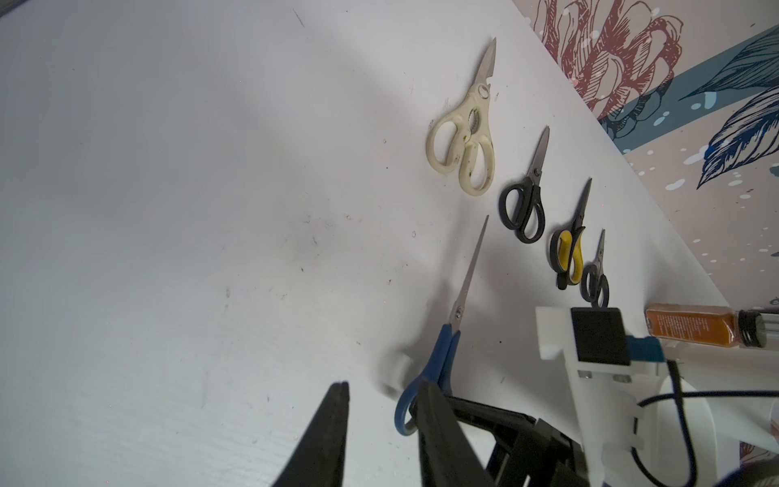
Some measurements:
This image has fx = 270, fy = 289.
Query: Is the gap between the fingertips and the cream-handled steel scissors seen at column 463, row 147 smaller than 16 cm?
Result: No.
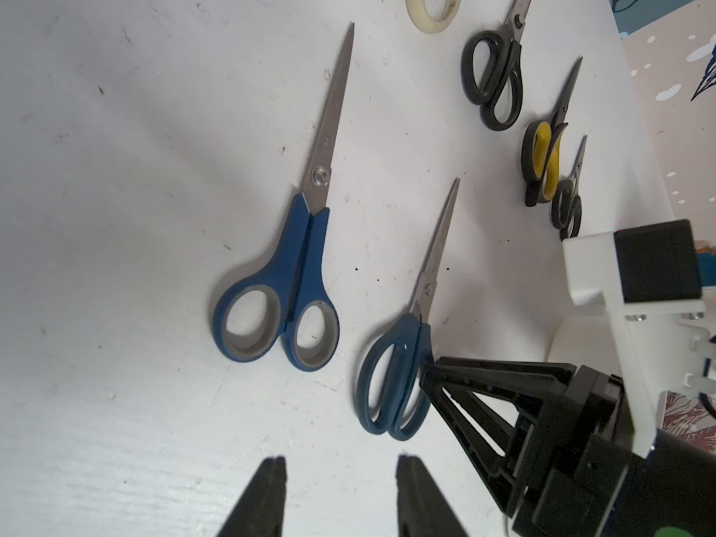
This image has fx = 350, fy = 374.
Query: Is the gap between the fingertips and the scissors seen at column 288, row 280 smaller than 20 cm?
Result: Yes.
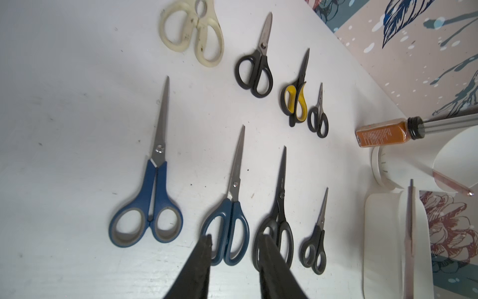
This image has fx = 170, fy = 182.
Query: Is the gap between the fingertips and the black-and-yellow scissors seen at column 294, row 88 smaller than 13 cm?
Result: No.
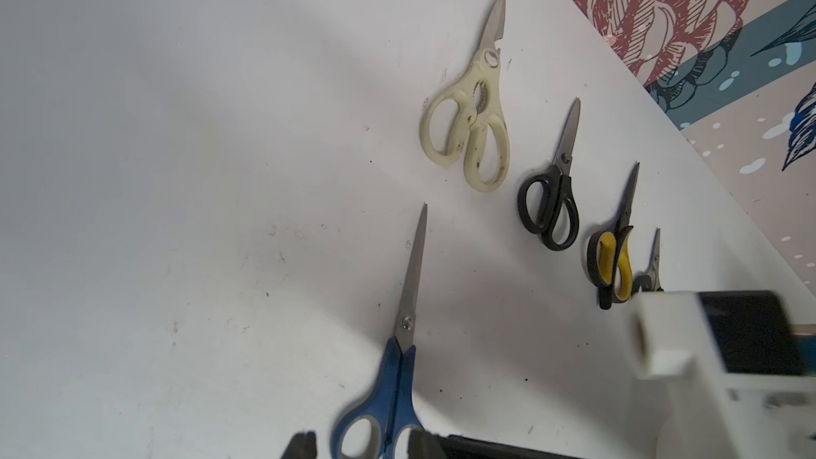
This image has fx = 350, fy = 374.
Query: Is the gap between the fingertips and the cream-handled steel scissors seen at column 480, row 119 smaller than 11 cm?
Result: No.
